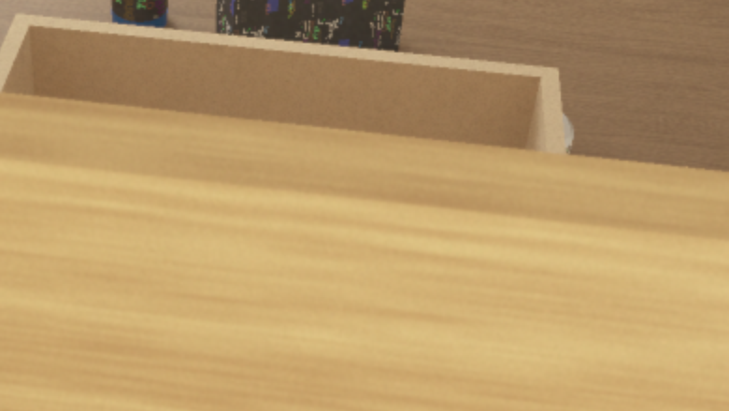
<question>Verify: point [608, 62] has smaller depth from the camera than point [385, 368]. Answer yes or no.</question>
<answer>no</answer>
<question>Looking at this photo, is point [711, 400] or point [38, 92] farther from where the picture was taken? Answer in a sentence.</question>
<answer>Of point [711, 400] and point [38, 92], the more remote from the camera is point [38, 92].</answer>
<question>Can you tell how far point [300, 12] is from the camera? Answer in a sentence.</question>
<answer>The camera sees point [300, 12] at a depth of 122.3cm.</answer>
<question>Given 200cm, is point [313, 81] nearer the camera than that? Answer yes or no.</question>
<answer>yes</answer>
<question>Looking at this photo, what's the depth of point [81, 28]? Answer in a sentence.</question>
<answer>From the lens, point [81, 28] is about 100.0cm away.</answer>
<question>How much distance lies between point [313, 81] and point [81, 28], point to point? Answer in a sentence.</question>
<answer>A string stretched from point [313, 81] to point [81, 28] would measure 17.5cm.</answer>
